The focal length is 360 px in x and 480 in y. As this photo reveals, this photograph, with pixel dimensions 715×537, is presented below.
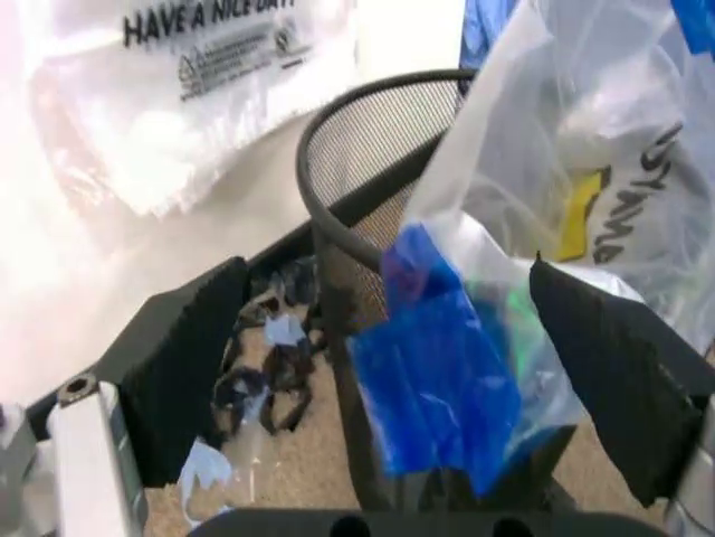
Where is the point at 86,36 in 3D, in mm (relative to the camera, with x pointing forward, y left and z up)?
(254, 190, 124)

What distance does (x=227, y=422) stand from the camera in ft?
1.374

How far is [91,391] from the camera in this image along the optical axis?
7.0 cm

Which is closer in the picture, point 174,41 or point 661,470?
point 661,470

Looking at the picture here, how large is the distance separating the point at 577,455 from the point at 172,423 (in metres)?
0.428

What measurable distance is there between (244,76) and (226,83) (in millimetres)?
25

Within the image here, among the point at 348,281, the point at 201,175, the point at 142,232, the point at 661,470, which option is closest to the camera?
the point at 661,470

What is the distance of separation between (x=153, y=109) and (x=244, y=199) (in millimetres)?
194

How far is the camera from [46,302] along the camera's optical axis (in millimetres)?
368

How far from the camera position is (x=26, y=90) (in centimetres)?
30.9

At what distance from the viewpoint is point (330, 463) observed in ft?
1.299

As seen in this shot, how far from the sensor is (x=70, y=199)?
31.0 cm

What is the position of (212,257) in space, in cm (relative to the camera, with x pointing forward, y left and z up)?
(48.6, 19.1, 1.3)

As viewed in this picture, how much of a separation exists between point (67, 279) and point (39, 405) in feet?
0.370

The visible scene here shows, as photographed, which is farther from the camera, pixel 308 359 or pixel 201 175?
pixel 308 359

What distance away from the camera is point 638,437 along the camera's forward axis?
7.7 centimetres

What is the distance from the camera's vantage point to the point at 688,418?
0.220ft

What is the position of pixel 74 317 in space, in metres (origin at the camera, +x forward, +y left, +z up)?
(0.391, 0.305, -0.038)

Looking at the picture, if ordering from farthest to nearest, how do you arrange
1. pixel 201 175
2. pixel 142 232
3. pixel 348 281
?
pixel 142 232
pixel 201 175
pixel 348 281

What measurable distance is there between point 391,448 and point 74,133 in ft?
0.917

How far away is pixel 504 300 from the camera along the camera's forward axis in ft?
0.476

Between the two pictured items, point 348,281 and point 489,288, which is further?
point 348,281

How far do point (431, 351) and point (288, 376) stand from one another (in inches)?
13.40
